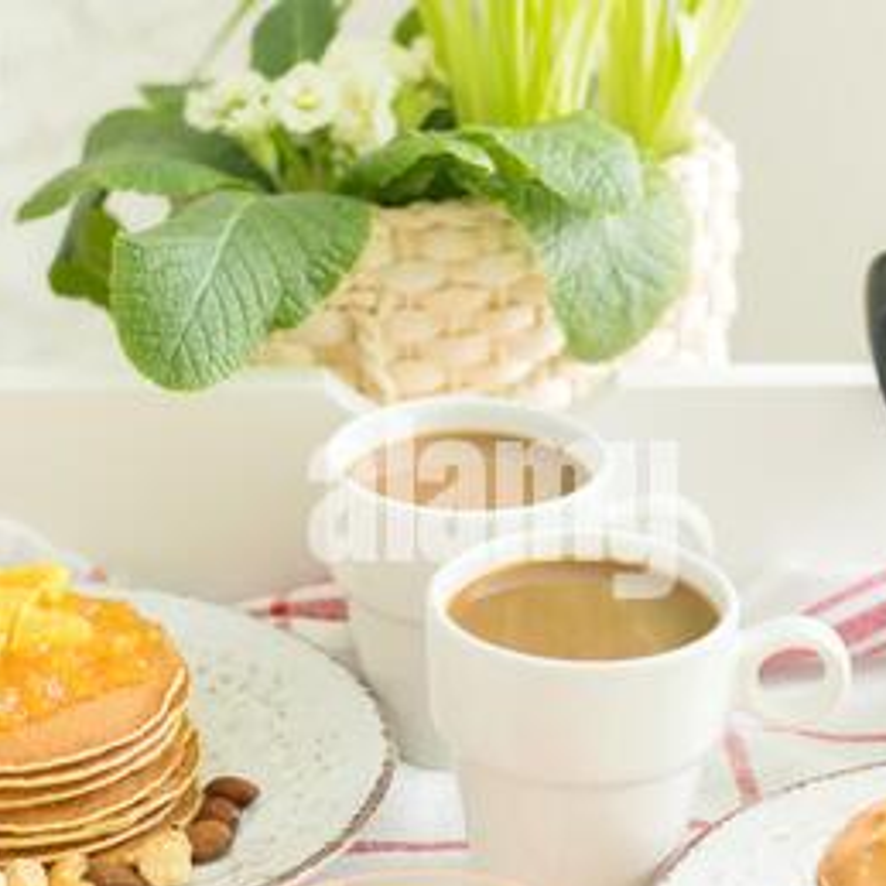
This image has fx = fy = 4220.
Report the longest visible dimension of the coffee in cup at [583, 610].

7.5 centimetres

